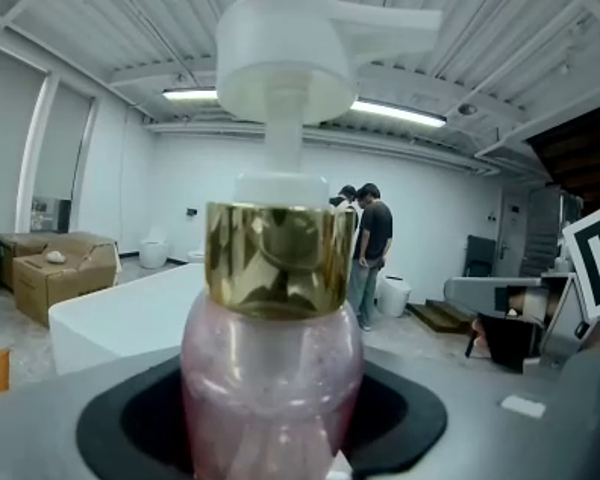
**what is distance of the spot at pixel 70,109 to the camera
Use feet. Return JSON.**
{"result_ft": 6.3}

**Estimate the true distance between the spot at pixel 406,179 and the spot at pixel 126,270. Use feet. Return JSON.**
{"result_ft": 16.1}

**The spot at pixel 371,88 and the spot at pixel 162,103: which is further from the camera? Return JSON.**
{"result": "spot at pixel 162,103"}

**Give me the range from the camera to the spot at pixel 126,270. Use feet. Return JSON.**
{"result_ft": 9.7}

